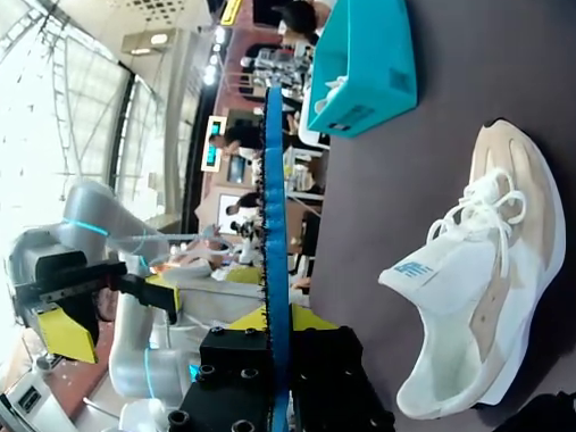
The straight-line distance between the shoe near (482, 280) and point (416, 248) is 0.8 ft.
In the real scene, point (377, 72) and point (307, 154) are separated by 7.9 ft, point to point.
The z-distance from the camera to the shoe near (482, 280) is 0.4 ft.
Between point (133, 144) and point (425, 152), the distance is 21.7 ft.
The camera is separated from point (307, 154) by 8.9 ft.
